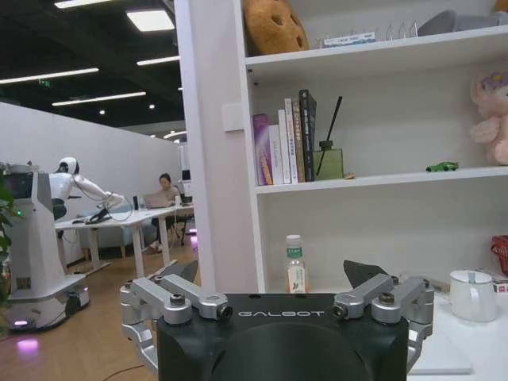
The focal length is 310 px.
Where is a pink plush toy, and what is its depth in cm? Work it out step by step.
Pixel: (489, 90)
Endpoints: (489, 75), (489, 160)
Size in the image = 160 - 75 = 85 px
Actual size ≈ 24.9 cm
Distance from the camera = focal length * actual size / size in the image = 310 * 24.9 / 85 = 90.8 cm
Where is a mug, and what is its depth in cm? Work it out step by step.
Pixel: (471, 291)
Endpoints: (473, 271), (473, 321)
Size in the image = 321 - 271 = 50 px
Actual size ≈ 11.8 cm
Distance from the camera = focal length * actual size / size in the image = 310 * 11.8 / 50 = 73.2 cm
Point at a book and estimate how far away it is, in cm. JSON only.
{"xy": [288, 105], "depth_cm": 87.3}
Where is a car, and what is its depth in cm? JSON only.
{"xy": [447, 166], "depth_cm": 84.2}
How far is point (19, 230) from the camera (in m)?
2.440
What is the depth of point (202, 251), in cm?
113.5
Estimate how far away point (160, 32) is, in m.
5.635
